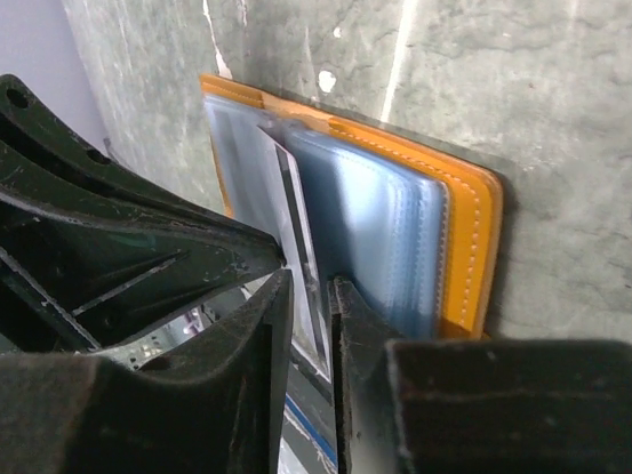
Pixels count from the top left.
distance from camera to the point at 96,284: 17.7 cm.
the point at 346,49 distance to camera: 11.5 cm.
the point at 439,279 camera range: 10.7 cm.
the point at 506,66 range from camera: 7.8 cm.
line length the point at 346,49 to the point at 255,359: 7.9 cm.
